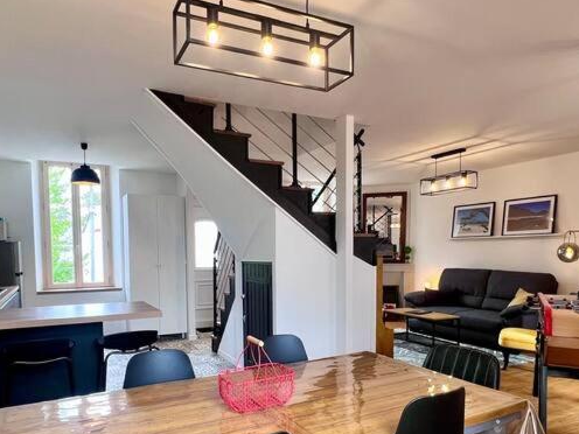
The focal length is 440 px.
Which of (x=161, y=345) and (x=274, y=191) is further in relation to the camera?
(x=161, y=345)

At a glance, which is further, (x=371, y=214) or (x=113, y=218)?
(x=371, y=214)

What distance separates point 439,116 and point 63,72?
324 centimetres

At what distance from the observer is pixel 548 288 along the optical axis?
5689mm

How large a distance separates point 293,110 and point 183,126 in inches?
41.3

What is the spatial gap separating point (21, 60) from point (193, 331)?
4464 mm

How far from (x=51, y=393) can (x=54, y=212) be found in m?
4.12

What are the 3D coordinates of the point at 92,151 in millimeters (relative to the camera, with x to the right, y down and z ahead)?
(-2481, -786, 5530)

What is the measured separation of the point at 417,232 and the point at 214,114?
471 centimetres

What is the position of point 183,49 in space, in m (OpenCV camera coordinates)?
(-0.40, -0.61, 1.72)

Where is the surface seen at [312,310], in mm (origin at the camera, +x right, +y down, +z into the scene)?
(205, 909, 4051)

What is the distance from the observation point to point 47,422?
138cm

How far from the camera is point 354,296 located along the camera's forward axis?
413 cm

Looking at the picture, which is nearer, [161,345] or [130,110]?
[130,110]

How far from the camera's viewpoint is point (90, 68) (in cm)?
313

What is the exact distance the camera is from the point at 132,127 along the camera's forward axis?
4.54m

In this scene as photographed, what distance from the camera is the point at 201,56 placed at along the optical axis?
9.85ft

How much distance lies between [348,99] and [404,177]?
427cm

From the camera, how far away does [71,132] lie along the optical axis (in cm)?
469

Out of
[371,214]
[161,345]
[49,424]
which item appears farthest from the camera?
[371,214]

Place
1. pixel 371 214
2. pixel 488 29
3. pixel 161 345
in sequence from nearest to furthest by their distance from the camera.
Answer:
pixel 488 29, pixel 161 345, pixel 371 214

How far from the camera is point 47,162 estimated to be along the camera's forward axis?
6.16 meters

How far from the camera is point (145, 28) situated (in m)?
2.62
